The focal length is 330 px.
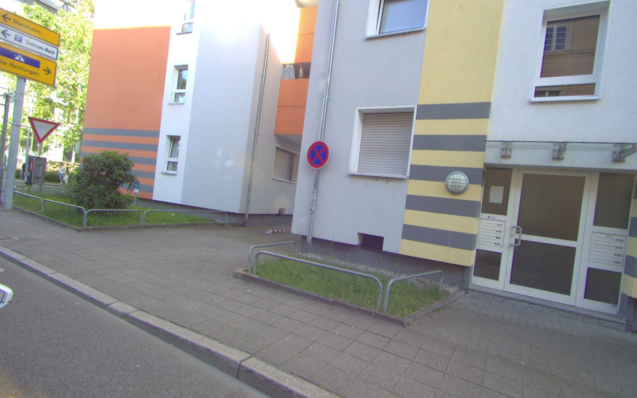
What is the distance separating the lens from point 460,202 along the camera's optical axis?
5.83 m

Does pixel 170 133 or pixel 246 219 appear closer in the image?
pixel 246 219

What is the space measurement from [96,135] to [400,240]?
51.7ft

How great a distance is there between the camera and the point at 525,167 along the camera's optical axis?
5688 millimetres

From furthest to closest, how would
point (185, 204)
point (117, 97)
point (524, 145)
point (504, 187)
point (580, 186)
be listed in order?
point (117, 97), point (185, 204), point (580, 186), point (504, 187), point (524, 145)

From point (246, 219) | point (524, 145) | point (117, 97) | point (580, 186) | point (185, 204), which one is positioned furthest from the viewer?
point (117, 97)

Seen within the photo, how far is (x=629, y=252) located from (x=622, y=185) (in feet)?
3.25

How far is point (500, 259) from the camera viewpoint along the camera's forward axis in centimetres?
586

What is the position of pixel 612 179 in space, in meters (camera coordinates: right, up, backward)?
(4.59, 0.43, -5.14)

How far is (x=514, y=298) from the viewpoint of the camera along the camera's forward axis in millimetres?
5474

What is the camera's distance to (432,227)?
6056 millimetres

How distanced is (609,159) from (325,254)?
513cm

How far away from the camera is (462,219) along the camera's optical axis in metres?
5.81

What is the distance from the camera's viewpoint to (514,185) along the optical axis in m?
5.79

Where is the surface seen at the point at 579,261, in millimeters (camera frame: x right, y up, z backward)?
(4200, -830, -5293)

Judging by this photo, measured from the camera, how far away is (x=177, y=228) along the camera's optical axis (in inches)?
395

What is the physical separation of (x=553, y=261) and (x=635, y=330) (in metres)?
1.30

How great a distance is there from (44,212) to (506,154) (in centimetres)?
1163

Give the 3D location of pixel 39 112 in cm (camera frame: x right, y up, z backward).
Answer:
(-2293, 750, -2677)

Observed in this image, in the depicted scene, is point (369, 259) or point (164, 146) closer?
point (369, 259)

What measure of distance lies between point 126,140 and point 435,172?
1397 centimetres

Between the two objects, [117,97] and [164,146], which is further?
[117,97]

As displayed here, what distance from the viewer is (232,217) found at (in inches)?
481
